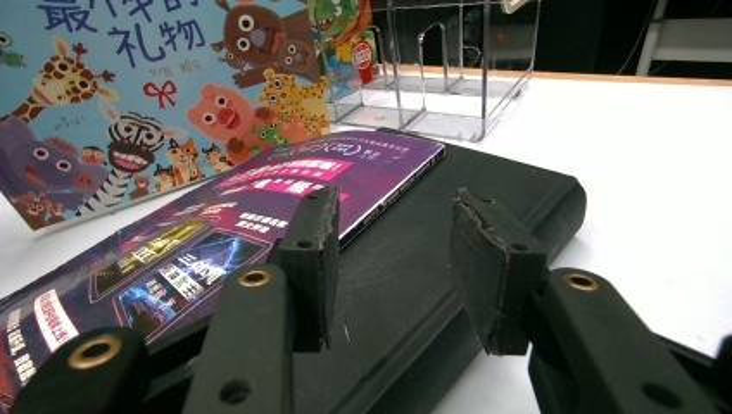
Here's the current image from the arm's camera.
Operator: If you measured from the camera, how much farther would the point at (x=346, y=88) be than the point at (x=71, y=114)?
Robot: 15.8 cm
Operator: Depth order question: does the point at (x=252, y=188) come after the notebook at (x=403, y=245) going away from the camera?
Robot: yep
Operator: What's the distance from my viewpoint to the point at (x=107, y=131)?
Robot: 29.1 cm
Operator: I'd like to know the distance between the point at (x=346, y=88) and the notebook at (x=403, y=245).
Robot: 30.3 cm
